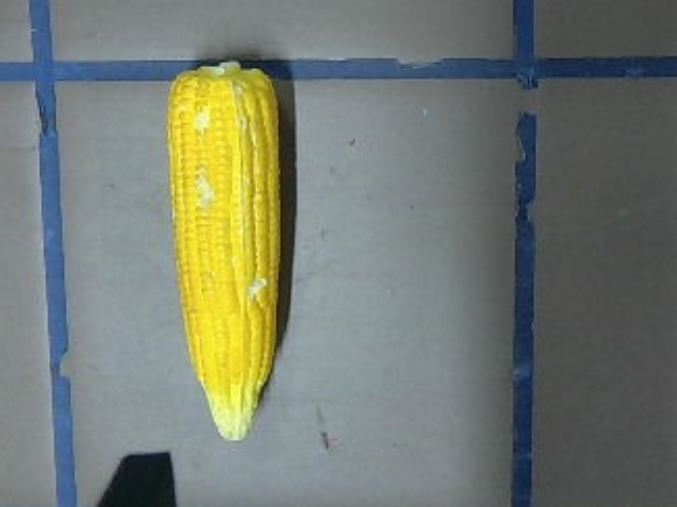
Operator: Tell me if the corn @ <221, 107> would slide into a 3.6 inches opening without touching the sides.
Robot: Yes
